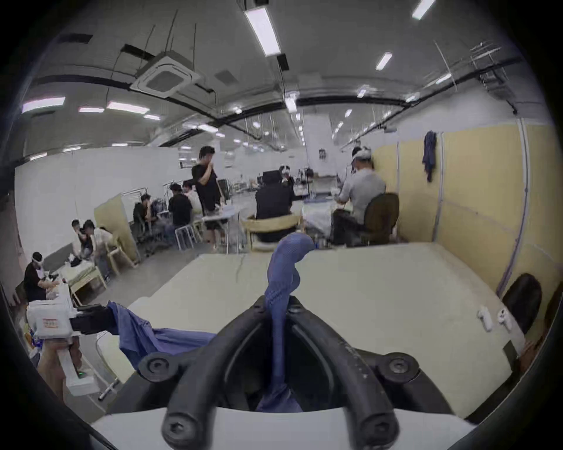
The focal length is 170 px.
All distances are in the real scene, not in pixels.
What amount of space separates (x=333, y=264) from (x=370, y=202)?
73.9cm

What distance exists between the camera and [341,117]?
20.133ft

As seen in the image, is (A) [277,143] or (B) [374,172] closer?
(B) [374,172]

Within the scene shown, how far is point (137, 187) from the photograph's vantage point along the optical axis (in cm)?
371.3

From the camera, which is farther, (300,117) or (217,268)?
(300,117)

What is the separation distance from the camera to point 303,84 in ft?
16.770

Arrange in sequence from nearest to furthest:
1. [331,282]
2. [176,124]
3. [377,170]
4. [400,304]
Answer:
1. [400,304]
2. [331,282]
3. [377,170]
4. [176,124]

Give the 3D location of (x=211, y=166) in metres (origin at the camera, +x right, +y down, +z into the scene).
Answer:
(-1.019, -0.861, 2.187)

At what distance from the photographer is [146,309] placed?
68.7 centimetres

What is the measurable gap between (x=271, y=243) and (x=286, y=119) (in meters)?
6.997

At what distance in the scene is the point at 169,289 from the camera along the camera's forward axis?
34.58 inches

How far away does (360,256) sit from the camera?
1011 millimetres

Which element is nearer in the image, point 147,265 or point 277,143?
point 147,265

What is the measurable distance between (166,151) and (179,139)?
1.435 meters

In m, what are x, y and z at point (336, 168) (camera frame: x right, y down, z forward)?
(2.201, -2.273, 6.213)

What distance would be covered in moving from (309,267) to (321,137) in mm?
6316

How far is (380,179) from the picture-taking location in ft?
4.840

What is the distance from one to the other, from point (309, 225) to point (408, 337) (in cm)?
181.3

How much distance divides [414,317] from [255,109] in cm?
699.7

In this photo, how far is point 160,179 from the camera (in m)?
4.684

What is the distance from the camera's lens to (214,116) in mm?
5196

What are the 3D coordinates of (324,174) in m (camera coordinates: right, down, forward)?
(1.677, -1.989, 6.199)

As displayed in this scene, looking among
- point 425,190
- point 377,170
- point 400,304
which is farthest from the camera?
point 377,170
